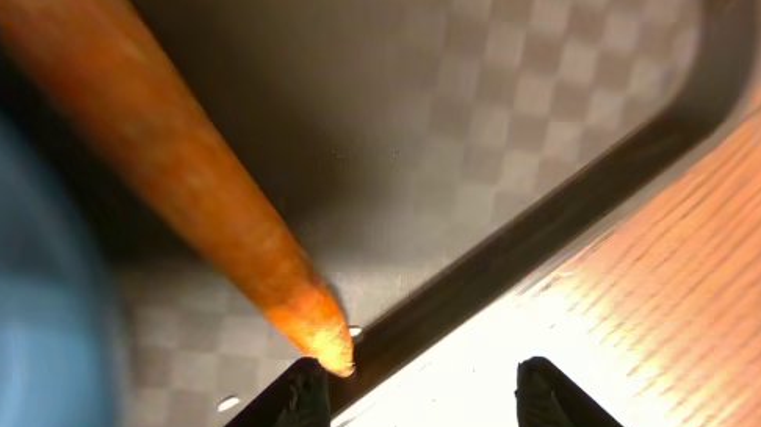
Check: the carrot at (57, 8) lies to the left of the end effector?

Yes

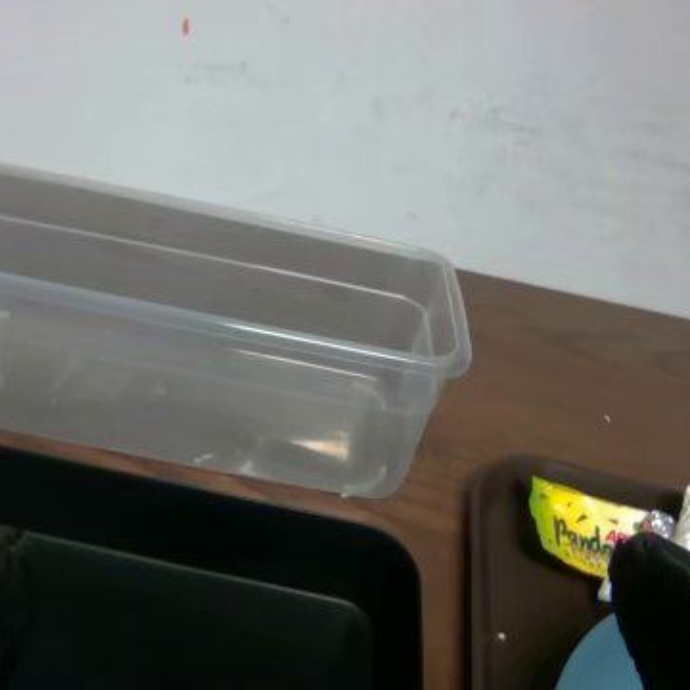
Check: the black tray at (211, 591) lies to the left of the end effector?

Yes

